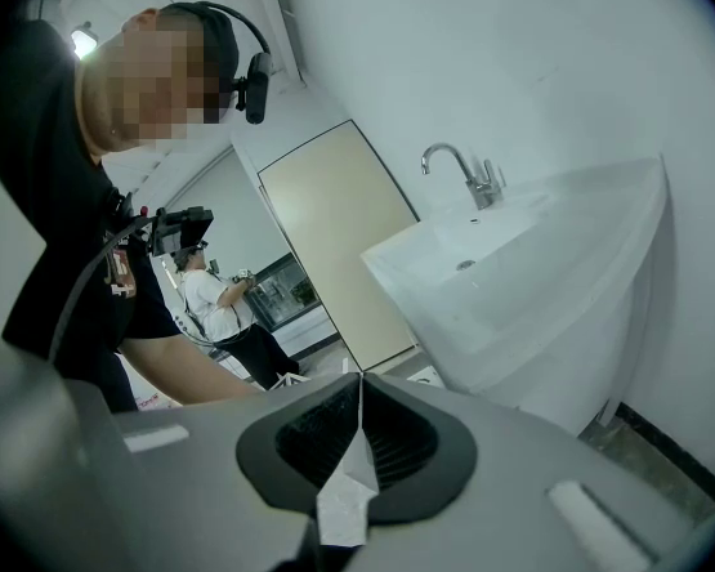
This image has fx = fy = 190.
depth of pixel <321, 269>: 4.5 feet
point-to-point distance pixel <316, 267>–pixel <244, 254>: 4.0 feet
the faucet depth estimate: 1.7 feet
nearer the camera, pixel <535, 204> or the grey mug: not found
